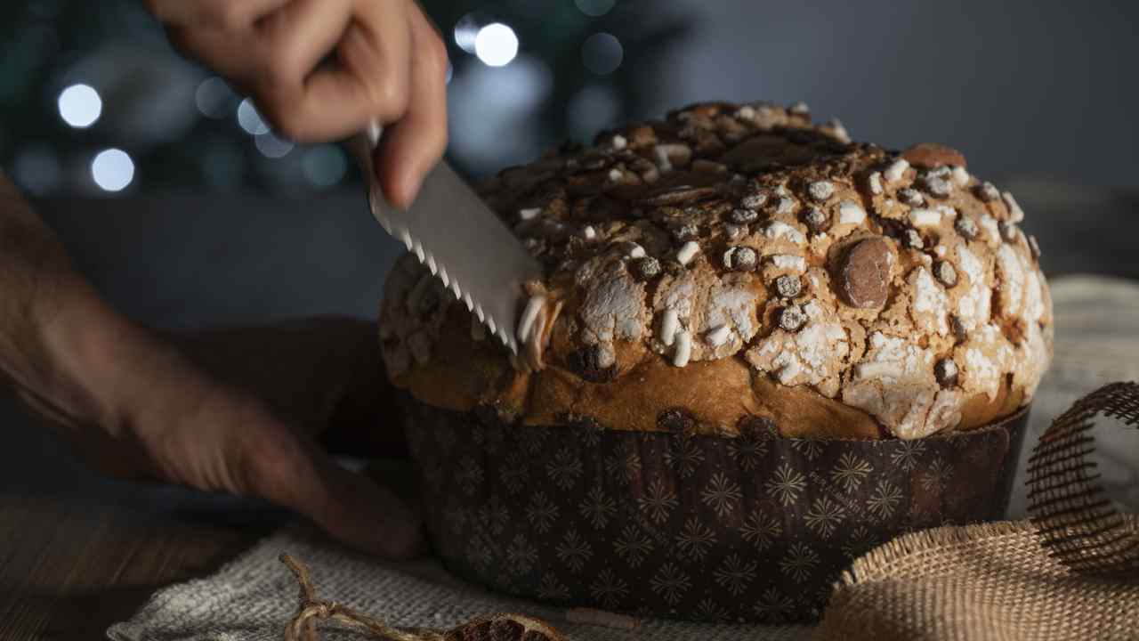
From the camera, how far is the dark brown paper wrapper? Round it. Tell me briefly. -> Close to 59 cm.
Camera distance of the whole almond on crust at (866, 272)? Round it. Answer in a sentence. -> It's 58 cm away.
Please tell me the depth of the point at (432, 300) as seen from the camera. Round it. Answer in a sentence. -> The camera is 63 cm from the point at (432, 300).
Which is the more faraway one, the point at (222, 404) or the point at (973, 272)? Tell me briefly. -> Probably the point at (222, 404).
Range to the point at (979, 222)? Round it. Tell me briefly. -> Looks like 61 cm.
